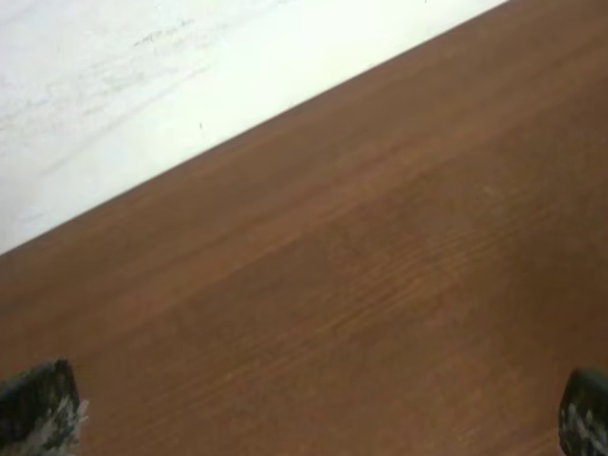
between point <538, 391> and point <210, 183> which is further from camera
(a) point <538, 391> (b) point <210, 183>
(b)
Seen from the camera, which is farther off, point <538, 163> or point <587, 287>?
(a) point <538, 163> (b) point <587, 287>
(a)
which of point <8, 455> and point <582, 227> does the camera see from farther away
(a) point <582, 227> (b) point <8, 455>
(a)
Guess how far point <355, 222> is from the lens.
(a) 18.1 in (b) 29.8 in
(a)
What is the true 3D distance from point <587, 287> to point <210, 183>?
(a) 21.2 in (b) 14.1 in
(b)
